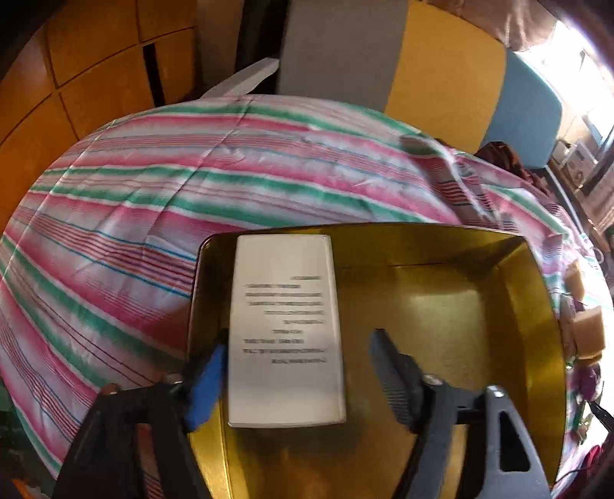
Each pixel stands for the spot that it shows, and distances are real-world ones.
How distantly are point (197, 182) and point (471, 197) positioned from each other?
0.306 metres

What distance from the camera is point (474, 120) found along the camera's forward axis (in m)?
0.526

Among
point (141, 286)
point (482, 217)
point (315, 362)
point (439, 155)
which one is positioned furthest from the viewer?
point (439, 155)

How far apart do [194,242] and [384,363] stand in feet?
0.552

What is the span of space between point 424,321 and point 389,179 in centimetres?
15.6

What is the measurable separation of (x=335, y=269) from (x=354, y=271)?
0.60 inches

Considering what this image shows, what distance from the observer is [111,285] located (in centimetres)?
15.9

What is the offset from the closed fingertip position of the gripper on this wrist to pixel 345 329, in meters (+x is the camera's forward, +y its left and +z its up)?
(0.026, -0.030, -0.008)

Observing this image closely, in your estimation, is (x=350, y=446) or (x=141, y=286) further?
(x=141, y=286)

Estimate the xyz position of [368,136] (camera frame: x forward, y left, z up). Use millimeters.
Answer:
(271, -88, 175)

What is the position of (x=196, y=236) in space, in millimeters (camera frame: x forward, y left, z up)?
(186, 90, 27)

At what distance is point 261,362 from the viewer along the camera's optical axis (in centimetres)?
9.5

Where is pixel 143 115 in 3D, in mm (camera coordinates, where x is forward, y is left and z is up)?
(289, 288, 277)

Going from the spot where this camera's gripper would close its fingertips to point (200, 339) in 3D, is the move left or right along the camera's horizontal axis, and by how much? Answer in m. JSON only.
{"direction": "left", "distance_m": 0.051}

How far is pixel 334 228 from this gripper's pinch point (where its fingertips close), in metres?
0.061

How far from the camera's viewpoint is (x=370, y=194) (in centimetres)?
22.1

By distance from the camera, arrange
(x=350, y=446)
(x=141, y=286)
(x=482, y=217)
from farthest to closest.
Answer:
(x=482, y=217), (x=141, y=286), (x=350, y=446)

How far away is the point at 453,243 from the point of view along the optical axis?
0.522 feet

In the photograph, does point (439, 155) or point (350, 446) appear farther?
point (439, 155)

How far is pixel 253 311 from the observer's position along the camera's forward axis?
0.106 metres

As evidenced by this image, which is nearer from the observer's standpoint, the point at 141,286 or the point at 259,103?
the point at 141,286

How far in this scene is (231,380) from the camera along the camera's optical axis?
0.090 meters

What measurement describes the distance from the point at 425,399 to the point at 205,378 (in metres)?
0.082

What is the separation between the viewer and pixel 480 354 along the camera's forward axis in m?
0.148

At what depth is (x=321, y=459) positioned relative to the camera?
11.4 centimetres

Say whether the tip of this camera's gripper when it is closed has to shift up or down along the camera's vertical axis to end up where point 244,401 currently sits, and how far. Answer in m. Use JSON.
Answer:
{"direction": "down", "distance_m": 0.022}
